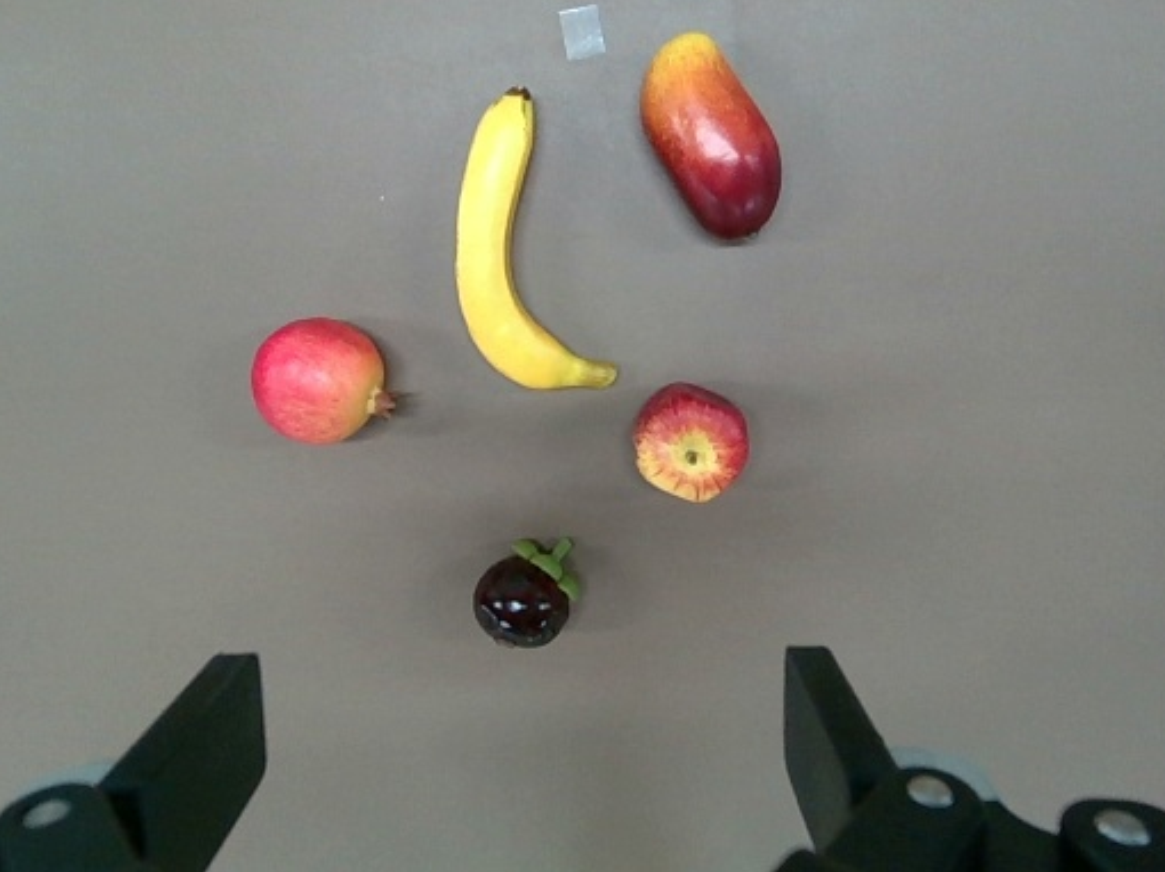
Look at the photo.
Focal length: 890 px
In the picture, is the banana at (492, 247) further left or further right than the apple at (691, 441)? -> left
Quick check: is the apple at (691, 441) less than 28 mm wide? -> no
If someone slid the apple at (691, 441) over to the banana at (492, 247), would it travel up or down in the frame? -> up
